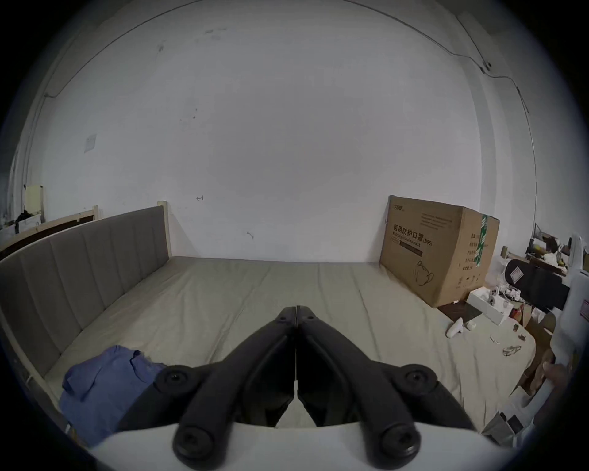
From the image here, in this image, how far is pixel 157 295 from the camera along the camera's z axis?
1.932ft

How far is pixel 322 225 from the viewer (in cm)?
109.0

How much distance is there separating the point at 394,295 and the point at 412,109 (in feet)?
4.413

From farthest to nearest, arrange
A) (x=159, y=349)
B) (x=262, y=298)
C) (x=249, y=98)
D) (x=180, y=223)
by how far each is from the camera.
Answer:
(x=180, y=223), (x=249, y=98), (x=262, y=298), (x=159, y=349)

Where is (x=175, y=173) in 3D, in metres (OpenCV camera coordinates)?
(-0.776, -0.410, 0.923)

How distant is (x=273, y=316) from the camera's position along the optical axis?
1.942 feet

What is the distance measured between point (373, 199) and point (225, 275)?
102.1 cm

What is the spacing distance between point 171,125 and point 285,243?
3.759 feet

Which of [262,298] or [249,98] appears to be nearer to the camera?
[262,298]

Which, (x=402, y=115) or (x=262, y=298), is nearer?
(x=262, y=298)

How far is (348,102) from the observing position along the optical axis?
0.889 m

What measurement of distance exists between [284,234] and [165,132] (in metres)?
1.108

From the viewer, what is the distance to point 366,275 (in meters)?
0.963

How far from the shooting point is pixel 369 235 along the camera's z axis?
1.138m

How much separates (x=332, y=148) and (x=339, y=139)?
81 mm

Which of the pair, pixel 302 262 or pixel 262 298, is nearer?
pixel 262 298

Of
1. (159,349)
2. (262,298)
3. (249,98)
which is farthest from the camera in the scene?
(249,98)

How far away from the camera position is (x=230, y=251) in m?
1.087

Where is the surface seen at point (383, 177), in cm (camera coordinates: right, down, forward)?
(59.6, -39.8, 103.9)

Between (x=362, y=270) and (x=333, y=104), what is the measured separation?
108.2 cm

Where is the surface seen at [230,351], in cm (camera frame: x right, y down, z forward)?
(-18.6, 33.3, 41.0)

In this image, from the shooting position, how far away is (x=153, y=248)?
81.3cm

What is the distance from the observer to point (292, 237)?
109.5 cm
